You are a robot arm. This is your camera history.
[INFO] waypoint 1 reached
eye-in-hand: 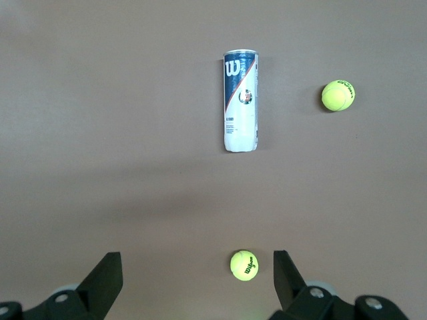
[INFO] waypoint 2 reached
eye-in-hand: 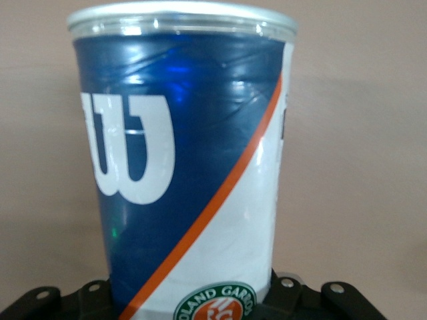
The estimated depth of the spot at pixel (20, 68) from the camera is 8 inches.
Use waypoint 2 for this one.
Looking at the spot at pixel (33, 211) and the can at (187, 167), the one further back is the spot at pixel (33, 211).
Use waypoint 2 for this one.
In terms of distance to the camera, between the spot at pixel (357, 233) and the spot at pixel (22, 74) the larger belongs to the spot at pixel (357, 233).
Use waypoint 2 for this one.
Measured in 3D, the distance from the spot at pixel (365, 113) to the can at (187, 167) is 8 inches.
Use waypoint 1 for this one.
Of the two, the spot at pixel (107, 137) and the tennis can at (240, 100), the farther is the spot at pixel (107, 137).
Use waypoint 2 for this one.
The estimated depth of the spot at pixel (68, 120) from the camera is 9 inches.
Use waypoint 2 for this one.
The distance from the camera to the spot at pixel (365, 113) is 9 inches.
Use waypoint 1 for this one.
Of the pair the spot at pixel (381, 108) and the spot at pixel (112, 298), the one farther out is the spot at pixel (381, 108).
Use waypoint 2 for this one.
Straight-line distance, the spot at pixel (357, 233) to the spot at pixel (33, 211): 12 inches.
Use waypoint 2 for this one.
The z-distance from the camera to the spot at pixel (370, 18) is 8 inches.
